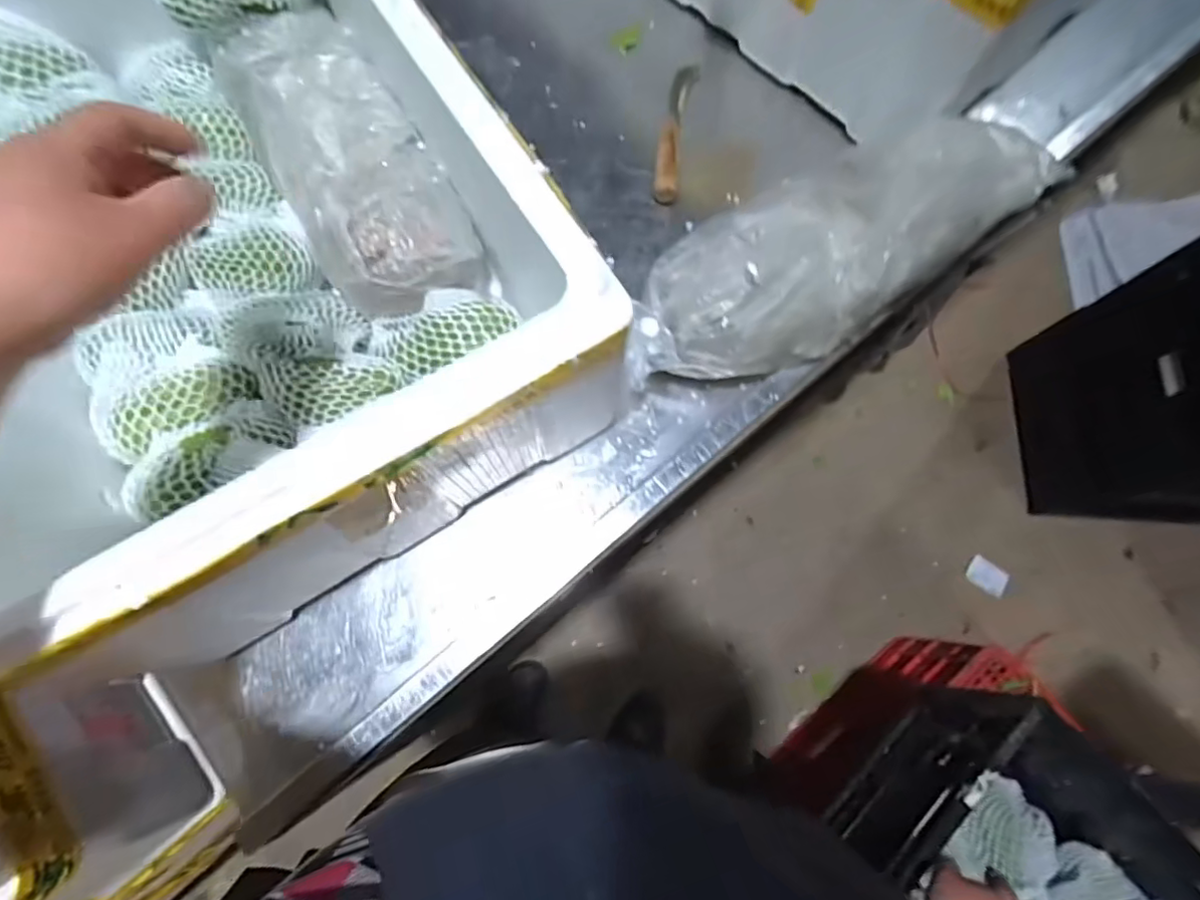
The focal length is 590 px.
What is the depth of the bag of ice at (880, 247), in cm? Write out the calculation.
Edge pixels: (651, 368), (1062, 162)
Actual span parallel to the image plane ≈ 37.3 cm
Apparent span = sqrt((1062 - 651)^2 + (368 - 162)^2) = 460 px
Depth = focal length * actual span / apparent span = 590 * 37.3 / 460 = 47.8 cm
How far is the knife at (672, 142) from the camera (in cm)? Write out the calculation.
Edge pixels: (686, 65), (661, 204)
Actual span parallel to the image plane ≈ 14.0 cm
Apparent span = sqrt((686 - 661)^2 + (204 - 65)^2) = 141 px
Depth = focal length * actual span / apparent span = 590 * 14.0 / 141 = 58.6 cm
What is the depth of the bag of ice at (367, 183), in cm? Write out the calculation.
Edge pixels: (262, 17), (422, 307)
Actual span parallel to the image plane ≈ 27.3 cm
Apparent span = sqrt((422 - 262)^2 + (307 - 17)^2) = 331 px
Depth = focal length * actual span / apparent span = 590 * 27.3 / 331 = 48.7 cm
